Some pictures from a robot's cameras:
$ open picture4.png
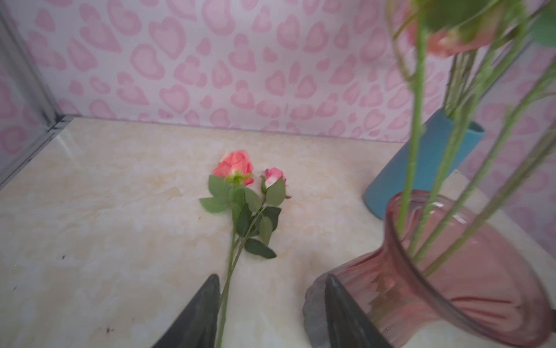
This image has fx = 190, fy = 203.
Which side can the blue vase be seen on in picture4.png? right
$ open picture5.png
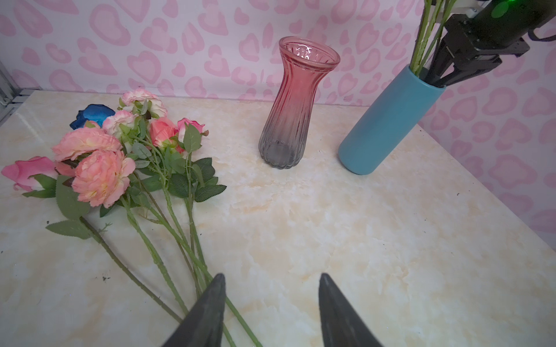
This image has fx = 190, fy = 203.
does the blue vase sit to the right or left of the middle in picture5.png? right
